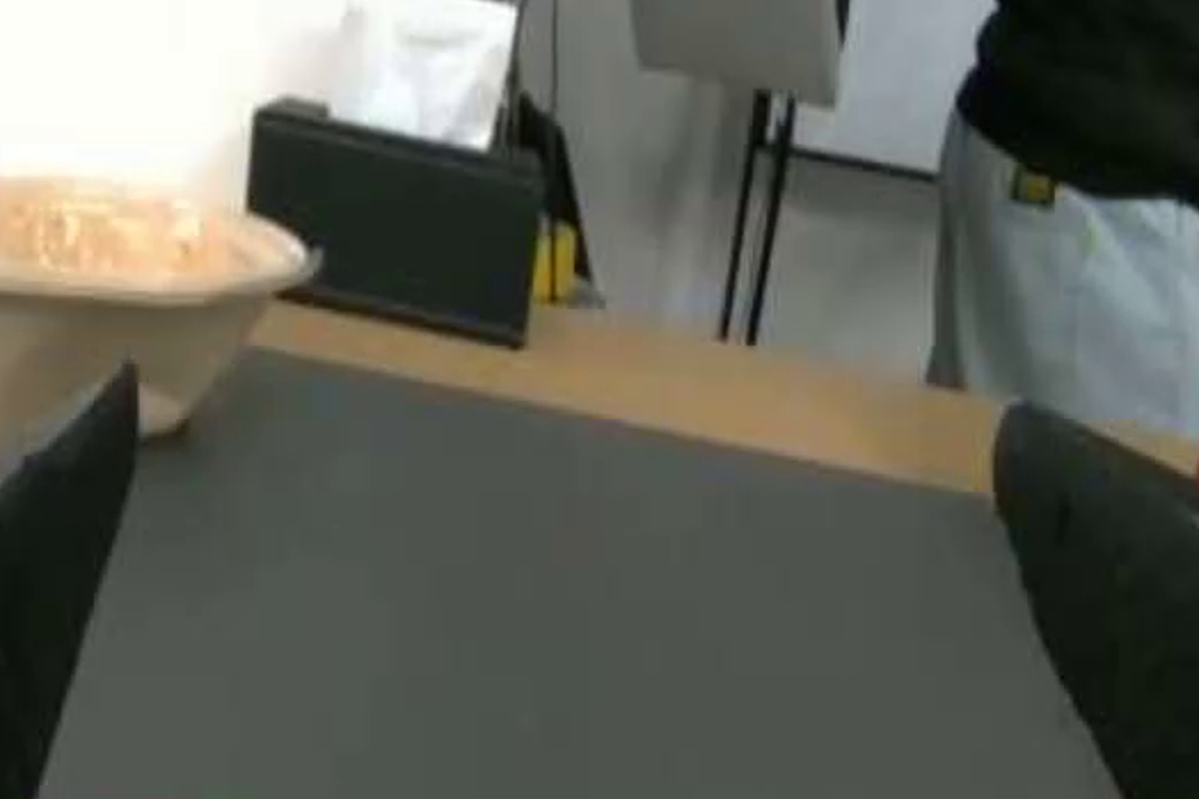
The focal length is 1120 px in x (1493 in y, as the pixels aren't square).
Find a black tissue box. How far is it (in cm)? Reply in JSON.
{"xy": [422, 227], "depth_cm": 74.0}
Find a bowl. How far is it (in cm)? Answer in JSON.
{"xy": [10, 291], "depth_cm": 40.3}
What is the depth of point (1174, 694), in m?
0.098
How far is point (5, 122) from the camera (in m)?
0.884
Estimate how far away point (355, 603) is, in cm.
40.6
